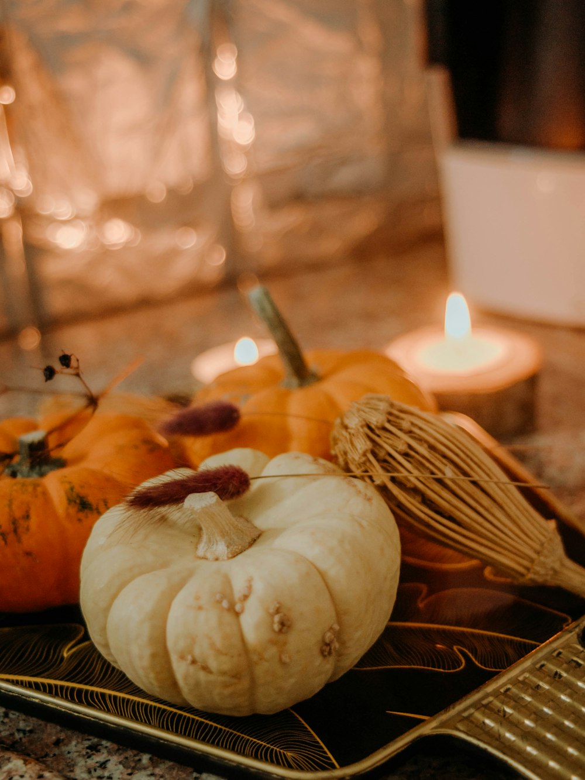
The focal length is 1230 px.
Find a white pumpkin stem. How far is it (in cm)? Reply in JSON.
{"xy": [219, 528], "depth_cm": 35.6}
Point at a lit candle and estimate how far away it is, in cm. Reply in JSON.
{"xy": [474, 369], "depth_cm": 54.6}
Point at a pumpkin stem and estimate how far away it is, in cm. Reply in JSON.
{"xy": [282, 339], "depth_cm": 45.1}
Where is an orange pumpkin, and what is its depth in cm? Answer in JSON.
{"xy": [297, 392], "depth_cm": 45.6}
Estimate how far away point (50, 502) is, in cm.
40.1
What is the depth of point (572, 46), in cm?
60.2
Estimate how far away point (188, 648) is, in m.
0.340
